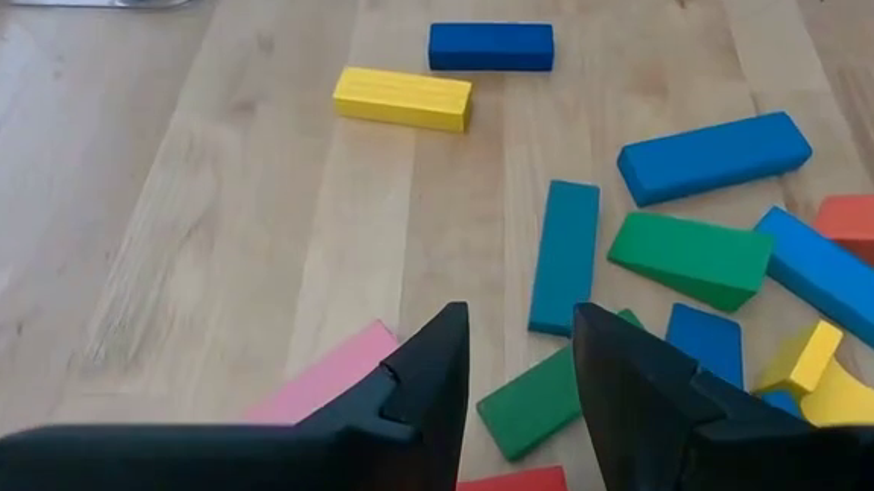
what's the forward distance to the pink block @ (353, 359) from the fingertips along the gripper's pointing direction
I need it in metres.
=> ~0.073 metres
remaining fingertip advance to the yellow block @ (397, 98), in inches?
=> ~6.9 inches
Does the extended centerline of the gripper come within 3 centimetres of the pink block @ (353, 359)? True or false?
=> false
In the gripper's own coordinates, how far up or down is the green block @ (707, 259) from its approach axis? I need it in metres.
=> down: 0.021 metres
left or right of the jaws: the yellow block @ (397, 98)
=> left
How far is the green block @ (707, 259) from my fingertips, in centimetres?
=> ~13.7 centimetres
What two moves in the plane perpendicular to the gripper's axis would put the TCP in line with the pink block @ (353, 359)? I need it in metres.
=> left: 0.058 metres, down: 0.054 metres
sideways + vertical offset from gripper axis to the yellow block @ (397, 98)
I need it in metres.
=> left: 0.051 metres, up: 0.041 metres
